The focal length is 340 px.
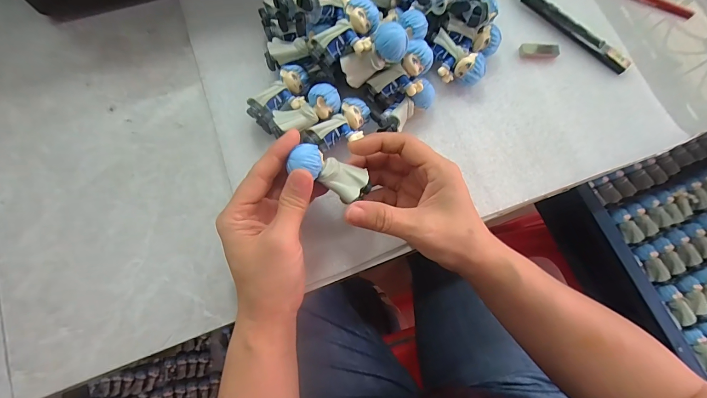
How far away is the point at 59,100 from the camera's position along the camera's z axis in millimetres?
310

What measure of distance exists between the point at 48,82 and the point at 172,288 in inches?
9.01

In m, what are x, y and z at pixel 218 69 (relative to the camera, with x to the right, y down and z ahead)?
(-0.125, -0.120, 0.315)

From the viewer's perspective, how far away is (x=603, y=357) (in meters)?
0.245

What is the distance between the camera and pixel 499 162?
30.7cm

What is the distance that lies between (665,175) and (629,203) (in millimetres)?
82

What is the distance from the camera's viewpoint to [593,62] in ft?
1.107

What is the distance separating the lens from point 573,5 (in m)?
0.359

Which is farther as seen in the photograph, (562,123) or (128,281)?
(562,123)

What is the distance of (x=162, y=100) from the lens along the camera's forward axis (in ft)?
1.028

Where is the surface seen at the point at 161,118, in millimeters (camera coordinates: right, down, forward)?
(-174, -73, 308)

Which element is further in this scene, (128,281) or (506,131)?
(506,131)

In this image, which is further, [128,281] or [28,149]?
[28,149]

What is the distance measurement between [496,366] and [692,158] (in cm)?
48.8

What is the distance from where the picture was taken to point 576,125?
320 millimetres

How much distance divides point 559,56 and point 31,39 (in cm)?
50.9

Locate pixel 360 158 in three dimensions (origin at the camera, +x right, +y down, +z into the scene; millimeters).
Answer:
(5, -31, 261)

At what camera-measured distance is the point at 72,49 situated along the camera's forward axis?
1.062ft

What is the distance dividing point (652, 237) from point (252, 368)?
0.610 metres

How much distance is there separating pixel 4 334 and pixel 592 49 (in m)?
0.563

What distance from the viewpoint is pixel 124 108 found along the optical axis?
310 mm
